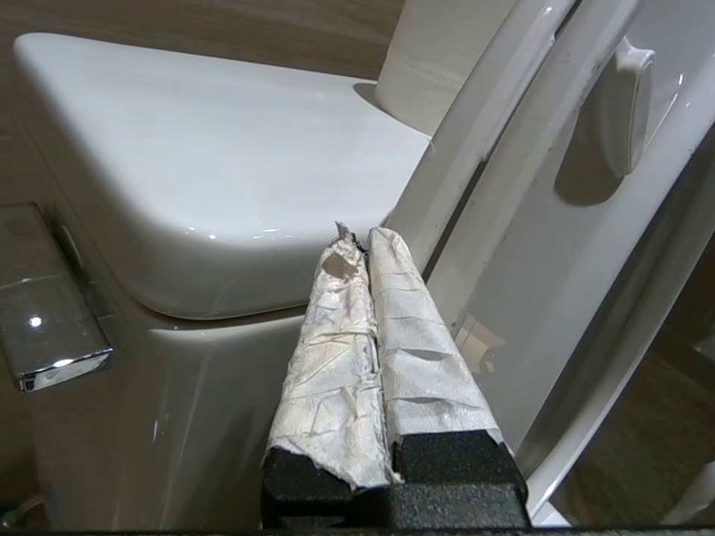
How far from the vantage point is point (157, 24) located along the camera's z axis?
32.4 centimetres

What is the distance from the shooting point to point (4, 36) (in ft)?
0.878

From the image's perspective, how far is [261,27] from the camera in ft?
1.239

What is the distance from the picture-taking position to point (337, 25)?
426 millimetres

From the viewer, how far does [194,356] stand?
0.450 ft

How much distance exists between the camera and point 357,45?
448 millimetres

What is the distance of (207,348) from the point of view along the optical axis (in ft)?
0.453

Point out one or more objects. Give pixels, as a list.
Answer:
- cistern lid (212, 157)
- upright seat (585, 245)
- chrome flush lever (33, 298)

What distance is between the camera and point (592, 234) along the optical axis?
5.97 inches
